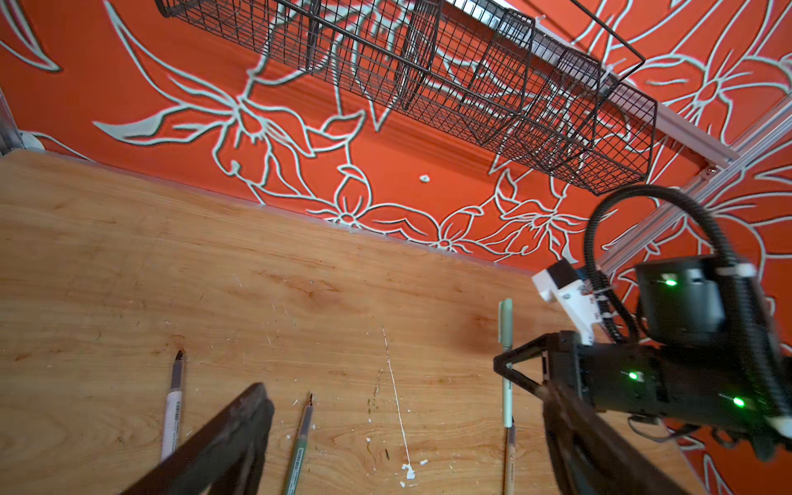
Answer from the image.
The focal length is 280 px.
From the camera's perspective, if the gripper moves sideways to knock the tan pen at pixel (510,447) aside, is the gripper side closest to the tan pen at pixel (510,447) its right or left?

Right

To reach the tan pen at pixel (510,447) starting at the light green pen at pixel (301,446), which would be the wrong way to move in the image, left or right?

Left

